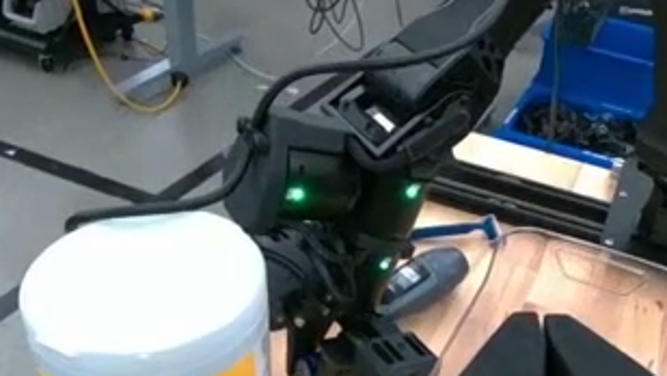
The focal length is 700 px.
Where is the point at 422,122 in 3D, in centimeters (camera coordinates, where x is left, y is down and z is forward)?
(-5.6, -4.1, 43.8)

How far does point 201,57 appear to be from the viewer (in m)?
3.14

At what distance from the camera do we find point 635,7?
8.496 feet

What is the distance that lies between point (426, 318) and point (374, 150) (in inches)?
9.87

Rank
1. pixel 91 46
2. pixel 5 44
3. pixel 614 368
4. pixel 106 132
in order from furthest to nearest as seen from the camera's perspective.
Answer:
pixel 5 44, pixel 91 46, pixel 106 132, pixel 614 368

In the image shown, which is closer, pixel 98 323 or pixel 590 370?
pixel 590 370

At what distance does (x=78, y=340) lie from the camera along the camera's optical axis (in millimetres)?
317

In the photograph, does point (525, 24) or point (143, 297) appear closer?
point (143, 297)

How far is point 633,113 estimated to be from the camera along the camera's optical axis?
244.2 centimetres

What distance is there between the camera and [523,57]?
11.318 feet

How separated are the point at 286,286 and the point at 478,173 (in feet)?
1.39

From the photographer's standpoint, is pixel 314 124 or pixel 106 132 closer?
pixel 314 124

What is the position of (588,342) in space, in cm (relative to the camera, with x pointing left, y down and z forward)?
(-3.3, 2.0, 8.7)

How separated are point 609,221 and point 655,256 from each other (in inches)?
2.56

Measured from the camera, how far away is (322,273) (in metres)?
0.47

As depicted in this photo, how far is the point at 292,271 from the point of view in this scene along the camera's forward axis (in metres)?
0.46

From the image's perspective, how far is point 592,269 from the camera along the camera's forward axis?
69.0cm

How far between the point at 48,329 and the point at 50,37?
2.89 metres

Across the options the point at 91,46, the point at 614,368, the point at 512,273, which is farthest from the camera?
the point at 91,46

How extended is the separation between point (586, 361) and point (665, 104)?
605 mm

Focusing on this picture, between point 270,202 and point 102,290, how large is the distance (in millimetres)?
118

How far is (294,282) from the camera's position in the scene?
457mm

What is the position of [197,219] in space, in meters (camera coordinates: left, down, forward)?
(0.068, 0.017, 0.385)
